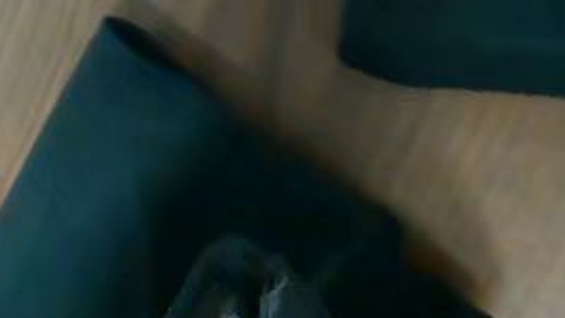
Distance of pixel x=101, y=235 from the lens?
23.3 centimetres
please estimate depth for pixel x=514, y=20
16.9 centimetres
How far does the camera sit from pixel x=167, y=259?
22.5 centimetres
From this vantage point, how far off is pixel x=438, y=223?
19.0 centimetres
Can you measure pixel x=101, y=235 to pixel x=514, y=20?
14.7 centimetres
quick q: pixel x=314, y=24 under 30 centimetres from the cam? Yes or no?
yes
